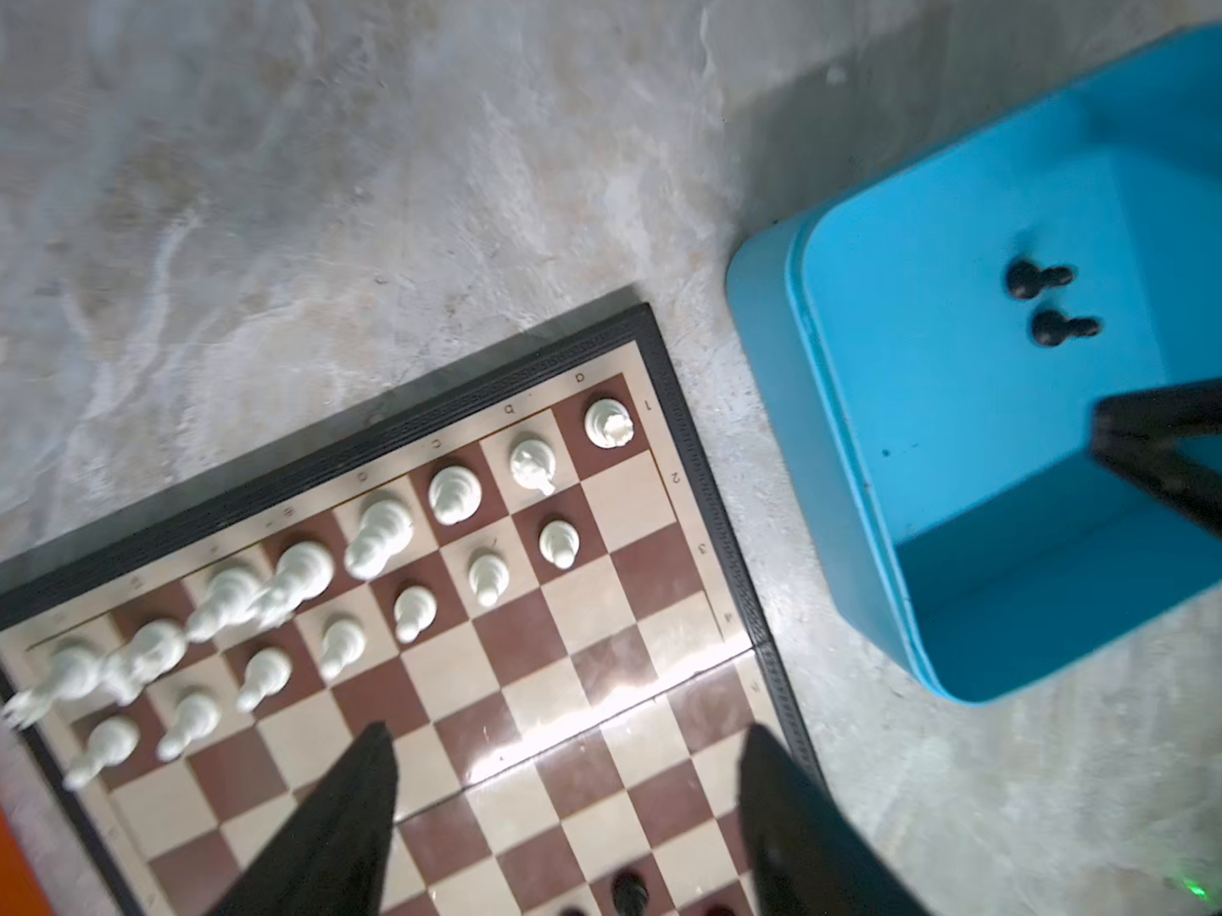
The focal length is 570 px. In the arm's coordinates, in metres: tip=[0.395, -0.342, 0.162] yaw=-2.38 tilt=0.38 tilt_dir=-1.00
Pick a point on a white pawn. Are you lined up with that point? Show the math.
White pawn: pixel (269, 670)
Spot straight below the gripper: (534, 520)
Gap right in the image ≈ -0.103 m
Gap up in the image ≈ -0.051 m
Image right, in the arm's axes = (cos(yaw), sin(yaw)) = (cos(-2.38), sin(-2.38)) = (-0.724, -0.690)
Image up, in the arm's axes = (-sin(yaw), cos(yaw)) = (0.690, -0.724)
Move = gap right × image right + gap up × image up = -0.103 × (-0.724, -0.690) + (-0.051) × (0.690, -0.724) = (0.039, 0.108) m
Target = tip + move = (0.395, -0.342) + (0.039, 0.108) = (0.434, -0.234) m
Distance to move = √(0.039² + 0.108²) = 0.115 m
Lined up (within 0.02 m)? 0.115 ≥ 0.02, so no
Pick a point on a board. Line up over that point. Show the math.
Board: pixel (569, 706)
Spot straight below the gripper: (534, 520)
Gap right in the image ≈ 0.015 m
Gap up in the image ≈ -0.075 m
Image right, in the arm's axes = (cos(yaw), sin(yaw)) = (cos(-2.38), sin(-2.38)) = (-0.724, -0.690)
Image up, in the arm's axes = (-sin(yaw), cos(yaw)) = (0.690, -0.724)
Move = gap right × image right + gap up × image up = 0.015 × (-0.724, -0.690) + (-0.075) × (0.690, -0.724) = (-0.063, 0.044) m
Target = tip + move = (0.395, -0.342) + (-0.063, 0.044) = (0.332, -0.298) m
Distance to move = √((-0.063)² + 0.044²) = 0.077 m
Lined up before the move (within 0.02 m)? 0.077 ≥ 0.02, so no
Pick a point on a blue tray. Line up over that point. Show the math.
Blue tray: pixel (998, 557)
Spot straight below the gripper: (534, 520)
Gap right in the image ≈ 0.218 m
Gap up in the image ≈ -0.026 m
Image right, in the arm's axes = (cos(yaw), sin(yaw)) = (cos(-2.38), sin(-2.38)) = (-0.724, -0.690)
Image up, in the arm's axes = (-sin(yaw), cos(yaw)) = (0.690, -0.724)
Move = gap right × image right + gap up × image up = 0.218 × (-0.724, -0.690) + (-0.026) × (0.690, -0.724) = (-0.176, -0.132) m
Target = tip + move = (0.395, -0.342) + (-0.176, -0.132) = (0.219, -0.474) m
Distance to move = √((-0.176)² + (-0.132)²) = 0.220 m
Lined up before the move (within 0.02 m)? 0.220 ≥ 0.02, so no
